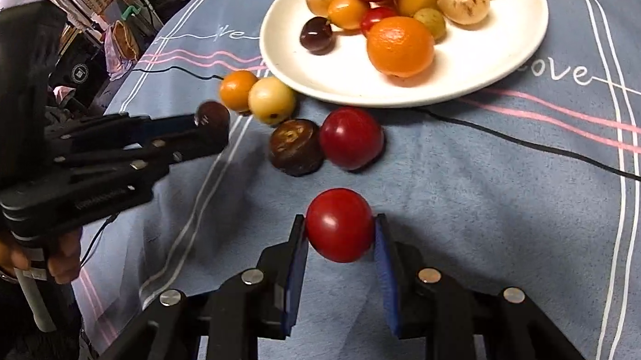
Input: To stretch a string straight from the camera to one object, which needs the longer string, the big orange located at column 400, row 46 or the small bright red fruit located at column 340, row 225?
Output: the big orange
Input: Pulled directly away from the camera, would the small bright red fruit located at column 340, row 225 lead the way ahead of the big orange located at column 400, row 46?
Output: no
